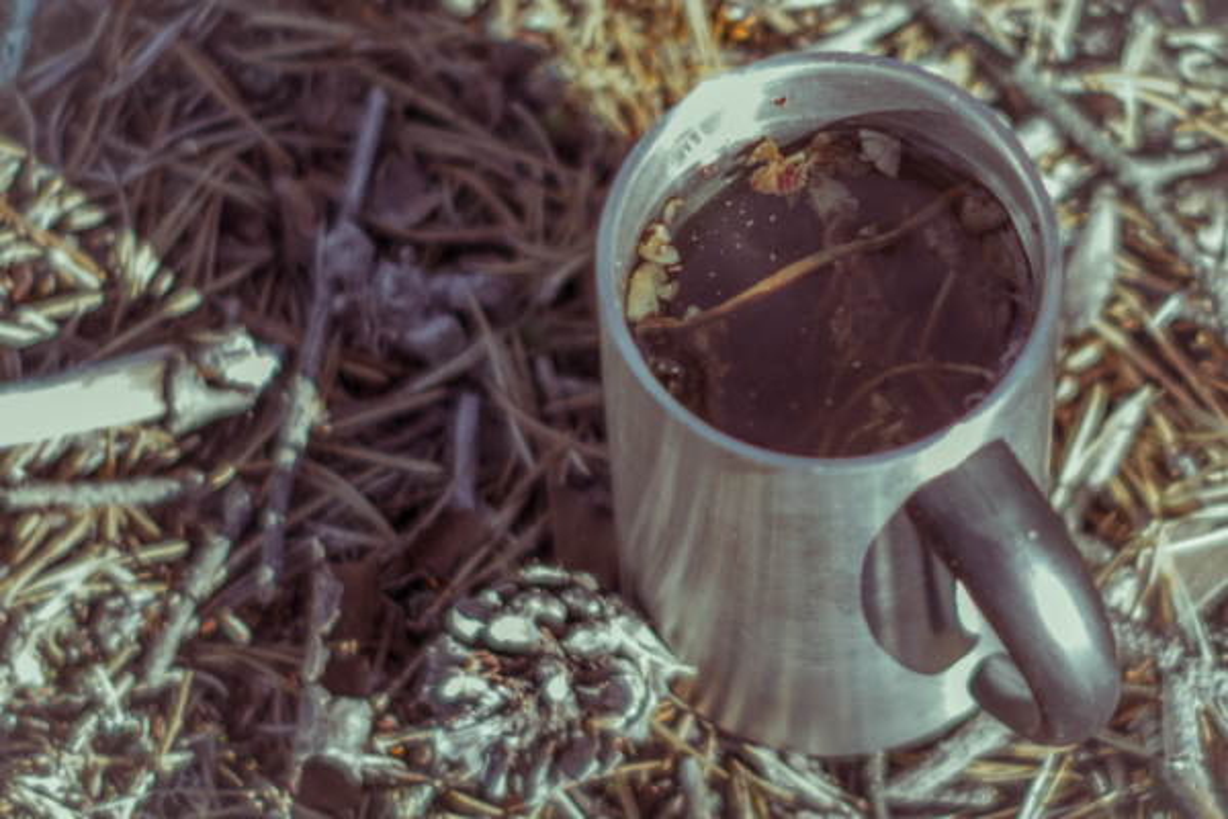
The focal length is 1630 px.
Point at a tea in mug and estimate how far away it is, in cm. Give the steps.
Position in the image: (834, 295)
Opposite edges: (629, 308), (1030, 279)
Size in the image = sqrt((1030 - 629)^2 + (308 - 279)^2) = 402 px
Physical size: about 7.6 cm
Distance from the camera = focal length * physical size / size in the image = 1630 * 7.6 / 402 = 30.8 cm
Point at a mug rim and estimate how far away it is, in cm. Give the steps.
Position in the image: (817, 461)
Opposite edges: (600, 310), (1055, 236)
Size in the image = sqrt((1055 - 600)^2 + (310 - 236)^2) = 461 px
Physical size: about 7.7 cm
Distance from the camera = focal length * physical size / size in the image = 1630 * 7.7 / 461 = 27.2 cm
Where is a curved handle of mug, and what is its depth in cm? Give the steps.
Position in the image: (1024, 598)
Opposite edges: (965, 461), (1083, 738)
Size in the image = sqrt((1083 - 965)^2 + (738 - 461)^2) = 301 px
Physical size: about 4.9 cm
Distance from the camera = focal length * physical size / size in the image = 1630 * 4.9 / 301 = 26.5 cm
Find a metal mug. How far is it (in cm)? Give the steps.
Position in the image: (850, 533)
Opposite edges: (752, 66), (911, 742)
Size in the image = sqrt((911 - 752)^2 + (742 - 66)^2) = 694 px
Physical size: about 12.2 cm
Distance from the camera = focal length * physical size / size in the image = 1630 * 12.2 / 694 = 28.7 cm
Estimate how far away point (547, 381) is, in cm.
39.5
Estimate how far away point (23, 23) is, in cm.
42.0
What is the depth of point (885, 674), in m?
0.31
